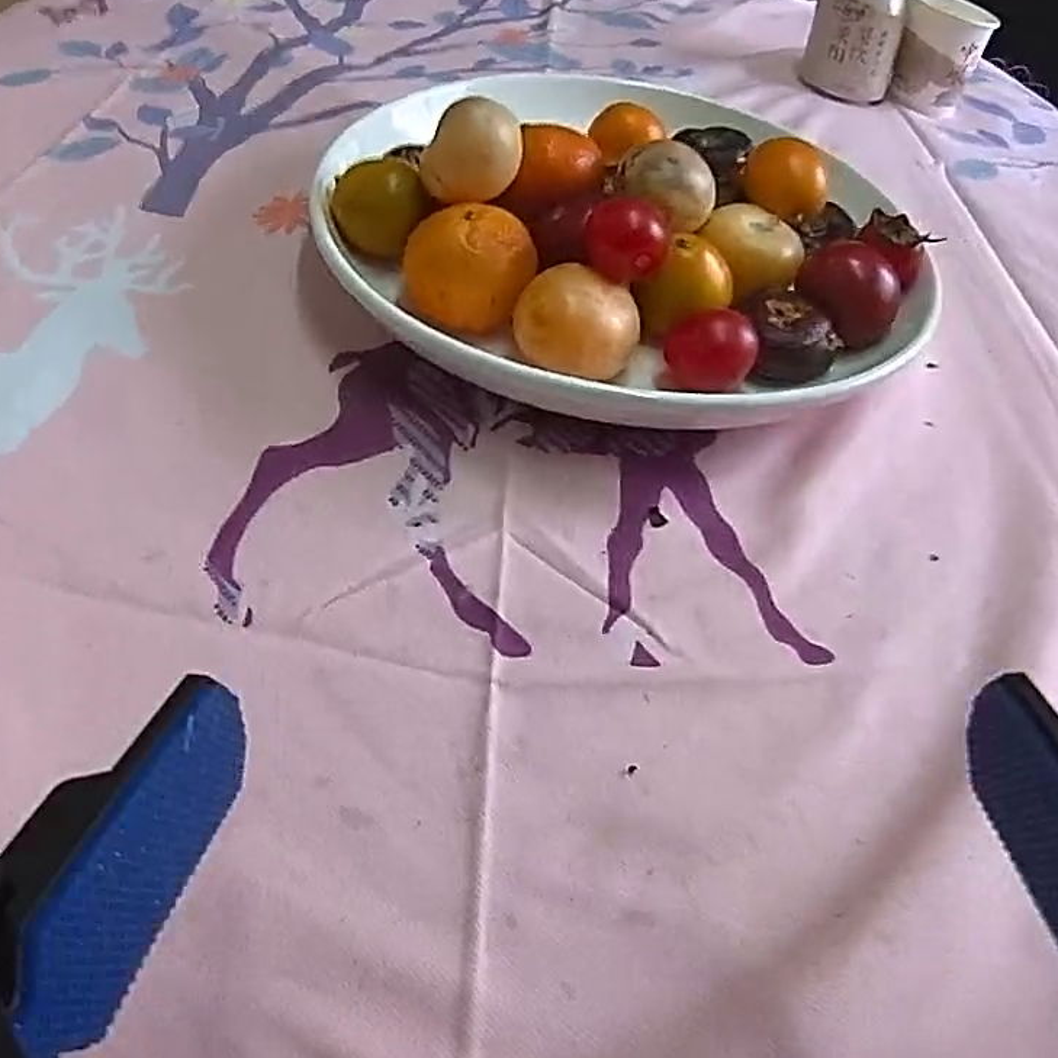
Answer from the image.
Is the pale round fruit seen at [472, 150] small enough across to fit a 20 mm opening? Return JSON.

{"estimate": false}

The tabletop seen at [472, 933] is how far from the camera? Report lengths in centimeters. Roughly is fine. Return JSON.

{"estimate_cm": 17}

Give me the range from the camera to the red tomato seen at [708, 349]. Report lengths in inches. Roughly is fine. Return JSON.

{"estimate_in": 12}

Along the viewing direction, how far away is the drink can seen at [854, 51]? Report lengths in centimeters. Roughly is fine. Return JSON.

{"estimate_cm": 57}

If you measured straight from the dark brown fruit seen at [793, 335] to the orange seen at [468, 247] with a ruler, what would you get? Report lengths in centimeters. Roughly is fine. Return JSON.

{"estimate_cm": 12}

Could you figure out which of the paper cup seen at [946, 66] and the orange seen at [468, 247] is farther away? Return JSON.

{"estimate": "paper cup"}

